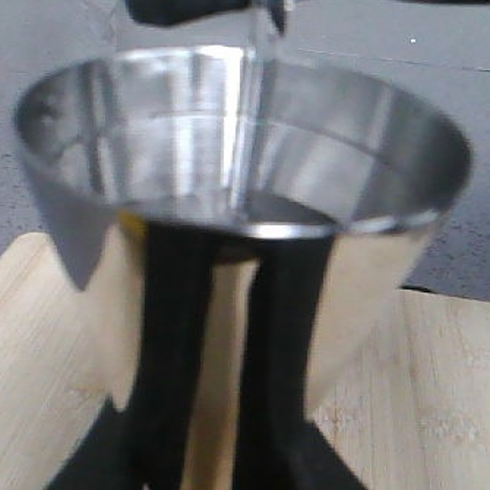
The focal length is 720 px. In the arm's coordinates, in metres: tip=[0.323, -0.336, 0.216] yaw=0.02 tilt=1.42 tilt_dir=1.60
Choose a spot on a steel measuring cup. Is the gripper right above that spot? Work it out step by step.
Steel measuring cup: pixel (240, 195)
Where the gripper would land: (203, 443)
Offset right in the image ~ 0.003 m
Offset up in the image ~ 0.000 m
Image right, in the arm's axes = (cos(yaw), sin(yaw)) = (cos(0.02), sin(0.02)) = (1.000, 0.020)
Image up, in the arm's axes = (-sin(yaw), cos(yaw)) = (-0.020, 1.000)
Move = offset right * image right + offset up * image up = 0.003 * (1.000, 0.020) + 0.000 * (-0.020, 1.000) = (0.003, 0.000) m
Target = tip + move = (0.323, -0.336) + (0.003, 0.000) = (0.326, -0.336) m
Length of the move = sqrt(0.003**2 + 0.000**2) = 0.003 m
Lined up (within 0.02 m)? 0.003 < 0.02, so yes
